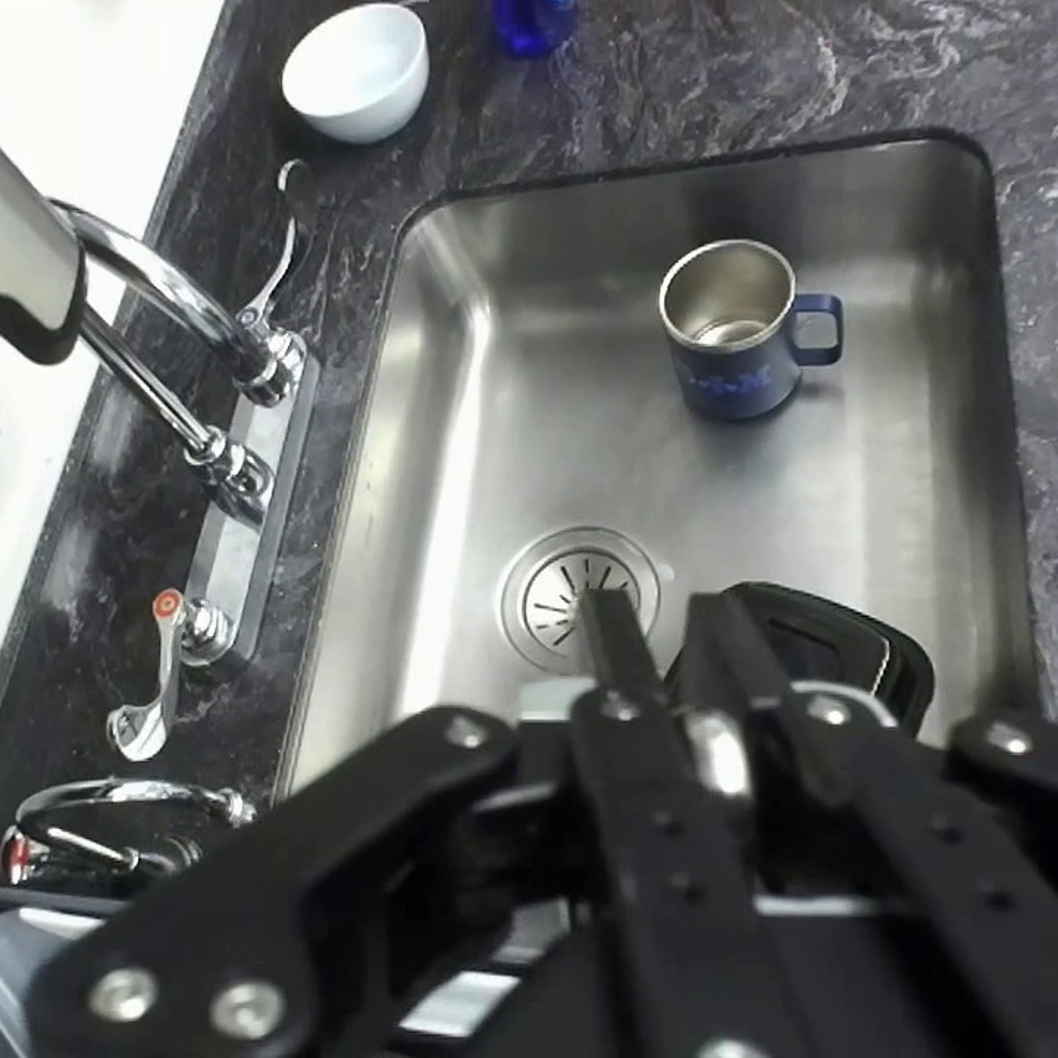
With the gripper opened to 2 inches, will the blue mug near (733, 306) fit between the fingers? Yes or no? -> no
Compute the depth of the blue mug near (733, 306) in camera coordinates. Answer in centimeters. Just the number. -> 82.2
